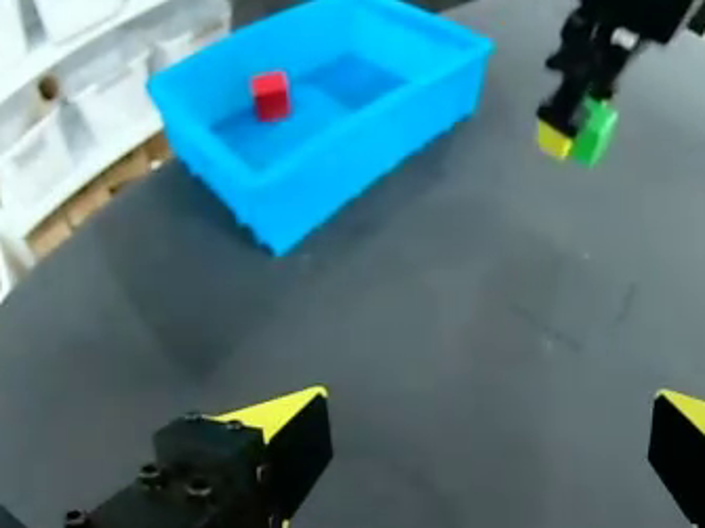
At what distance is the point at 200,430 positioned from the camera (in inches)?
3.24

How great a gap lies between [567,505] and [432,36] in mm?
357

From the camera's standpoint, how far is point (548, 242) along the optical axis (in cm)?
28.1

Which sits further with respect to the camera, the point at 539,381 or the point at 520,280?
the point at 520,280

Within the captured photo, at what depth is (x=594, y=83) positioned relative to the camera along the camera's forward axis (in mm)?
172

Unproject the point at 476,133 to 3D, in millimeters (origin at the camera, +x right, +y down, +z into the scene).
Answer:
(101, -110, 350)

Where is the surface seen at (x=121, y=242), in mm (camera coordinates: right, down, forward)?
(-176, -12, 301)

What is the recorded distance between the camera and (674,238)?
0.907 ft

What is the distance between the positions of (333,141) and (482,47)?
0.505ft

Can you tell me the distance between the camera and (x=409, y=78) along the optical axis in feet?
1.282

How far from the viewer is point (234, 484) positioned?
0.070 m

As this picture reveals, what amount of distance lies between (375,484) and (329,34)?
37.7 cm

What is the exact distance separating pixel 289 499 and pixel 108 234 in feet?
0.944

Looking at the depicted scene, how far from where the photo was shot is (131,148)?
132.5cm

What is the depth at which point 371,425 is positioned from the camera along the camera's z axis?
0.724 ft

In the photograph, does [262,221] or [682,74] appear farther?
[682,74]

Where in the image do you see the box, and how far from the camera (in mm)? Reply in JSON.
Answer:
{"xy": [409, 120], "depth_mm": 300}

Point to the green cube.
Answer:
(594,135)
